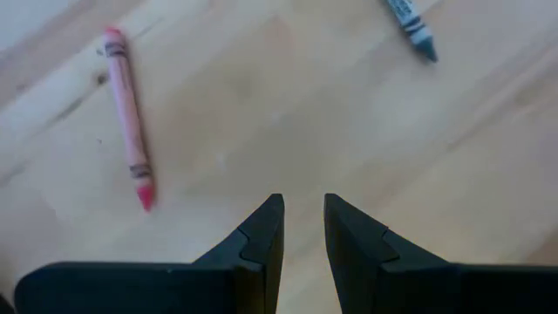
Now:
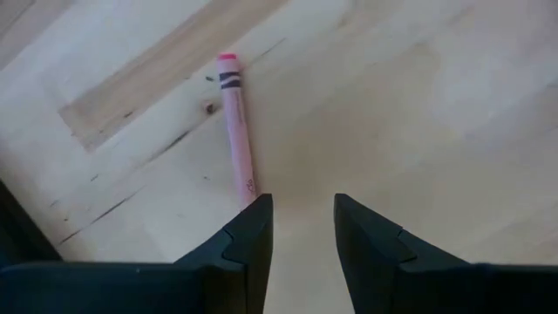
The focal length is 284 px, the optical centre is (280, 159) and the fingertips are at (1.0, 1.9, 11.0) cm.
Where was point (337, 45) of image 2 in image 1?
[205, 23]
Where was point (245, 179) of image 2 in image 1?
[133, 141]
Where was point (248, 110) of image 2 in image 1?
[133, 78]
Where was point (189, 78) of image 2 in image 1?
[80, 52]
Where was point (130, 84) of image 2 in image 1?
[24, 57]
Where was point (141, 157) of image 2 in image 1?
[38, 123]
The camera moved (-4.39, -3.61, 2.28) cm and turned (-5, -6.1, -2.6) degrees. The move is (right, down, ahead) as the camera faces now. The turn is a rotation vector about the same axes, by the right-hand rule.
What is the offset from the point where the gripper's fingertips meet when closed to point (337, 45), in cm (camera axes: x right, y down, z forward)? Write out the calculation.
Match in image 1: (205, 23)
Lens distortion: small
Without the rotation = (205, 23) rotated by (5, 6.1, 2.6) degrees = (241, -8)
Shift in x = 241 - 337 = -96 px
Pixels from centre = 241 - 280 = -39 px
Depth = (focal length * move right - pixels from centre * move ahead) / shift = (284 * (-4.39) - (-39) * 2.28) / (-96) = (-1246.76 - (-88.92)) / (-96) = -1157.84 / (-96) = 12.1 cm
Right of the camera = (x - centre x) * depth / focal length = (337 - 280) * 12.1 / 284 = 2.4 cm
Down from the camera = (y - centre y) * depth / focal length = (45 - 159) * 12.1 / 284 = -4.9 cm
Offset = (right, down, depth) - fingertips = (2.4, -4.9, 12.1) - (1.0, 1.9, 11.0) = (1.4, -6.8, 1.1) cm
Would closing now pinch that exact spot? no
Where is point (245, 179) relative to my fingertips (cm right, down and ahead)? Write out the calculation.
Match in image 1: (133, 141)
Lens distortion: small
Without the rotation = (133, 141) rotated by (5, 6.1, 2.6) degrees = (170, 112)
Shift in x = 170 - 245 = -75 px
Pixels from centre = 170 - 280 = -110 px
Depth = (focal length * move right - pixels from centre * move ahead) / shift = (284 * (-4.39) - (-110) * 2.28) / (-75) = (-1246.76 - (-250.8)) / (-75) = -995.96 / (-75) = 13.3 cm
Right of the camera = (x - centre x) * depth / focal length = (245 - 280) * 13.3 / 284 = -1.6 cm
Down from the camera = (y - centre y) * depth / focal length = (179 - 159) * 13.3 / 284 = 0.9 cm
Offset = (right, down, depth) - fingertips = (-1.6, 0.9, 13.3) - (1.0, 1.9, 11.0) = (-2.6, -1.0, 2.3) cm
Would closing now pinch that exact spot? no
